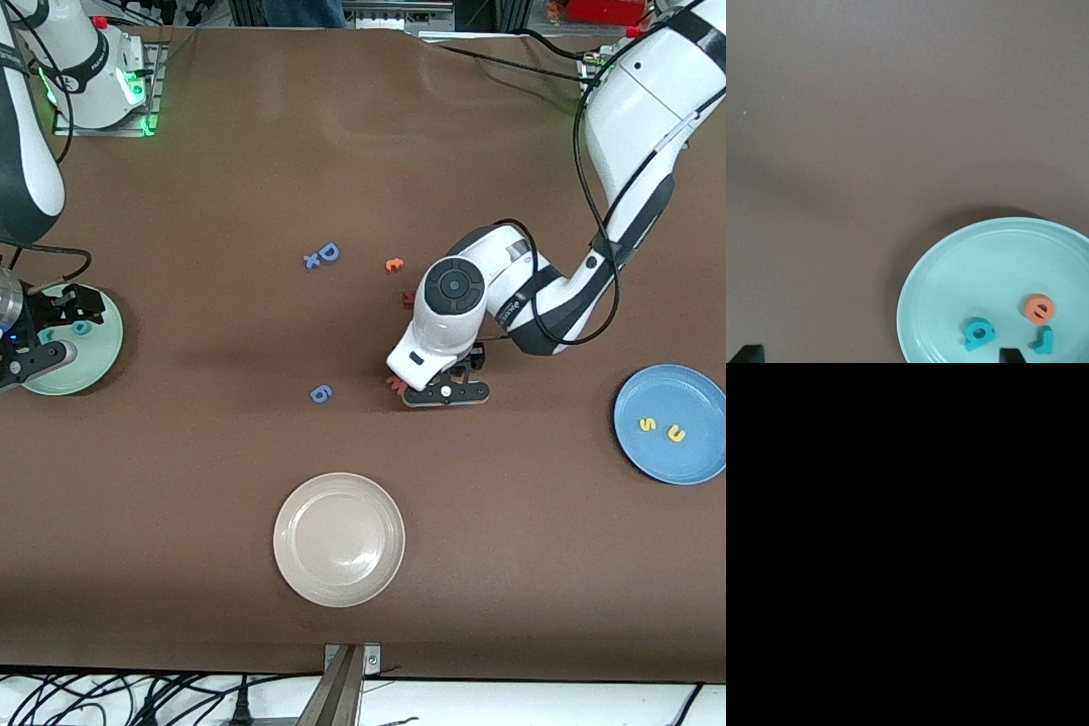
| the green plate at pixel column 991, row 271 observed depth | 13.7 inches |
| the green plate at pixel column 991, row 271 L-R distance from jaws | right: 3.3 inches |
